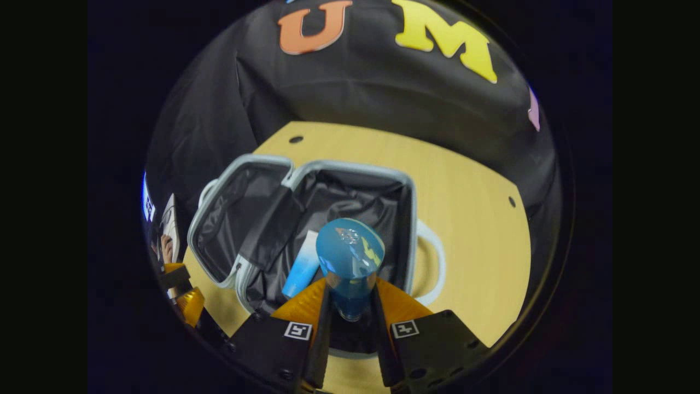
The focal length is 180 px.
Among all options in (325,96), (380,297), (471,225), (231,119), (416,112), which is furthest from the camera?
(231,119)

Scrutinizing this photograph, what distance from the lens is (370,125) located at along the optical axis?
581mm

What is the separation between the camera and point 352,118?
58.3cm

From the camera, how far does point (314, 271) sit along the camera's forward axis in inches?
9.75

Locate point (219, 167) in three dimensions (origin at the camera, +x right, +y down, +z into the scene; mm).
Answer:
(-699, -185, 681)

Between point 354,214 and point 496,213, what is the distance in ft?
1.25

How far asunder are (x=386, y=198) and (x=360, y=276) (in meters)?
0.27

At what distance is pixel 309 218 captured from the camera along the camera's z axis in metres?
0.32

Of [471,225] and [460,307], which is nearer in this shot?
[460,307]

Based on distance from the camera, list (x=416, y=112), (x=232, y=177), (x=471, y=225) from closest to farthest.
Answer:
(x=471, y=225) < (x=232, y=177) < (x=416, y=112)

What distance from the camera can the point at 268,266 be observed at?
242 mm

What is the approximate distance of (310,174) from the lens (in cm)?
33.9

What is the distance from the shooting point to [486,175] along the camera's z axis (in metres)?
0.41

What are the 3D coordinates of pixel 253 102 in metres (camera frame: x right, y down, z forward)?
(-0.520, -0.581, 0.643)

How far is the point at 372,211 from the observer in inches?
12.70

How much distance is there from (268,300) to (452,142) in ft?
2.35

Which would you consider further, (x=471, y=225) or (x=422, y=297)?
(x=471, y=225)

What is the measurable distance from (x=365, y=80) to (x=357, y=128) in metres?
0.21

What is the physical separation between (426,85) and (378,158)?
0.32 meters

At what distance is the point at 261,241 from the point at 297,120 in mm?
675

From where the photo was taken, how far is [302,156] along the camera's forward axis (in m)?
0.48

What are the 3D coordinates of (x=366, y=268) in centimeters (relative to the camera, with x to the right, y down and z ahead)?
(0.8, 3.9, 7.8)

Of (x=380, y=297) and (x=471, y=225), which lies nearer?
(x=380, y=297)
